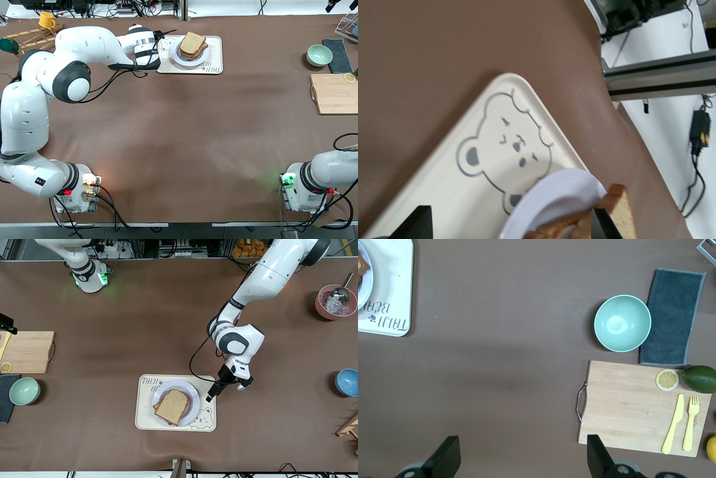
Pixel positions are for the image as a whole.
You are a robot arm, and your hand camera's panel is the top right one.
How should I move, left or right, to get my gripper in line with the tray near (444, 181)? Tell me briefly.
The tray near (444, 181) lies to the gripper's left.
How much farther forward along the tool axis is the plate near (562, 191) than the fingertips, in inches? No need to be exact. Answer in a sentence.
In the pointing direction, the distance still to close between the jaws and the plate near (562, 191) is 5 in.
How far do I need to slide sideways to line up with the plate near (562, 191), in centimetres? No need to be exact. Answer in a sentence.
For the fingers to line up with the plate near (562, 191), the hand should shift 5 cm to the right.
